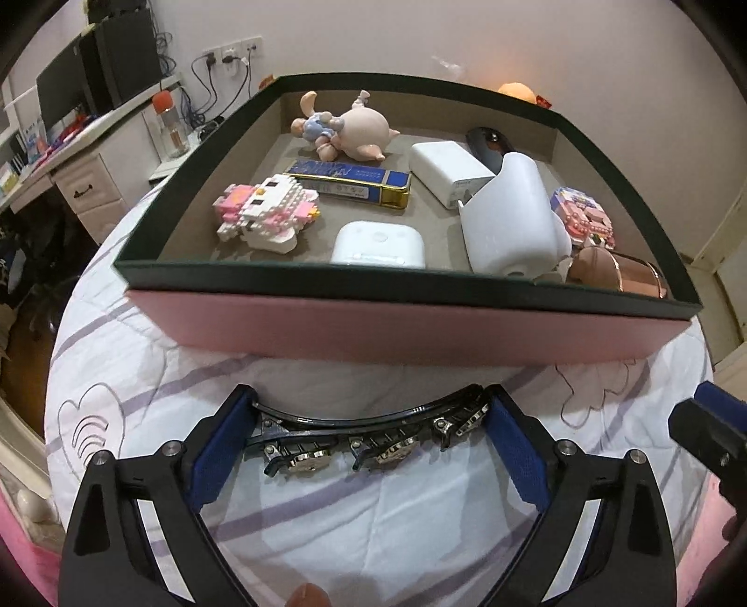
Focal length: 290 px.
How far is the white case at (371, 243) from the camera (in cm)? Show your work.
Real span ≈ 4.0 cm
Edge pixels: (335, 241), (424, 247)
Span in pixels = √((424 - 335)² + (247 - 241)²) = 89 px
Depth = focal length × real span / span in pixels = 290 × 4.0 / 89 = 13.0 cm
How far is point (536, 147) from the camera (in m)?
0.223
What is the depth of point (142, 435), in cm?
9.1
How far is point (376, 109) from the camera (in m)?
0.217
